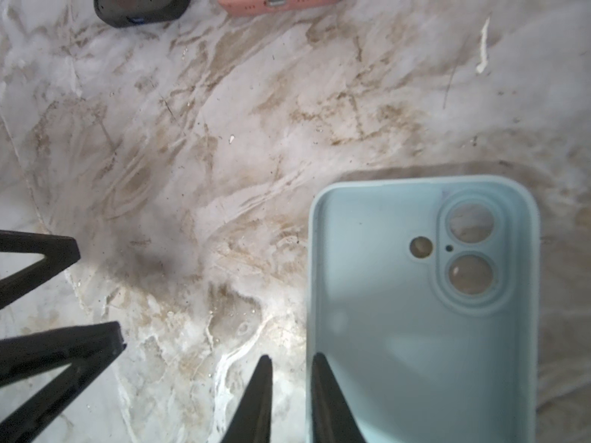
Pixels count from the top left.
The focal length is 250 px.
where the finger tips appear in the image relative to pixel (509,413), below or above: above
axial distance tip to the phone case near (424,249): 2.1 cm
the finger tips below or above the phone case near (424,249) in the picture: below
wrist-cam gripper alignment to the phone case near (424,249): right 5.2 cm, up 3.5 cm
